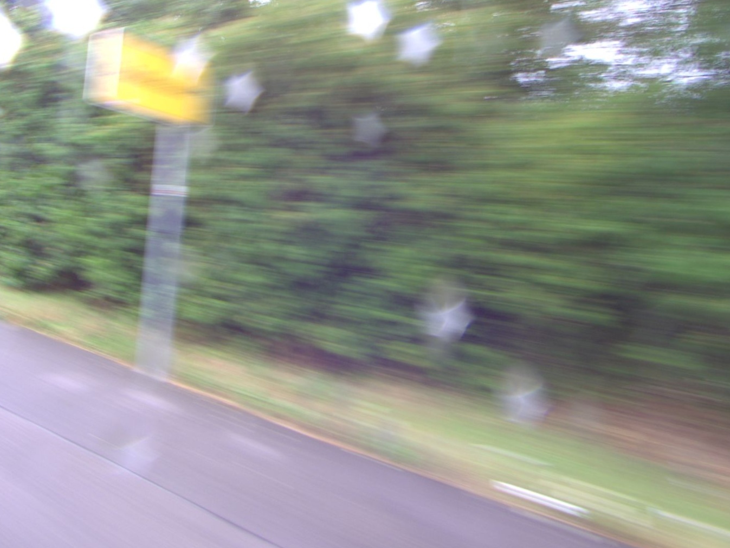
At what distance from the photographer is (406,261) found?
4.85 meters

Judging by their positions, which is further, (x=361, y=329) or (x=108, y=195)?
(x=108, y=195)

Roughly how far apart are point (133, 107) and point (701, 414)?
5.37 metres

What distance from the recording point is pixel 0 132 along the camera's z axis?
7601mm

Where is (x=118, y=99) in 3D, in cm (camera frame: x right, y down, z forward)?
(-213, -145, 454)

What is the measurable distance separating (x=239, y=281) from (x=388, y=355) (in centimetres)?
167

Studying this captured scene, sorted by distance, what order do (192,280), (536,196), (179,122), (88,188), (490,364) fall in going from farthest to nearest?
1. (88,188)
2. (192,280)
3. (490,364)
4. (179,122)
5. (536,196)

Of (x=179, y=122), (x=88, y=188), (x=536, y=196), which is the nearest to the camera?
(x=536, y=196)

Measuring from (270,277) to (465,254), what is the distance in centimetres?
193

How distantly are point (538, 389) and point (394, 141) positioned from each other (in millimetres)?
2588

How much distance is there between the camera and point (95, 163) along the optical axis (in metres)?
6.87

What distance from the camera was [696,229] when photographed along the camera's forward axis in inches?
164

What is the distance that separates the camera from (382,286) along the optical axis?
498 centimetres

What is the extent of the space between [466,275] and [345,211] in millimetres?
1415

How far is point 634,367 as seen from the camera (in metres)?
4.83

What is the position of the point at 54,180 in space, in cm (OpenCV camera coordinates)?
(-405, -117, 682)

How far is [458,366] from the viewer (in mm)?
4995

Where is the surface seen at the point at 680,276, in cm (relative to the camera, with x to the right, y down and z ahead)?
(229, 2, 396)

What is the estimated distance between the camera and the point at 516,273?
16.5ft

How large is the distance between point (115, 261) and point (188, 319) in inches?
61.4

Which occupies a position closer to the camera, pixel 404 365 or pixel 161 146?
pixel 404 365

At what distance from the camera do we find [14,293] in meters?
8.13

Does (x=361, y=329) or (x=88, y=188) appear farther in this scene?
(x=88, y=188)
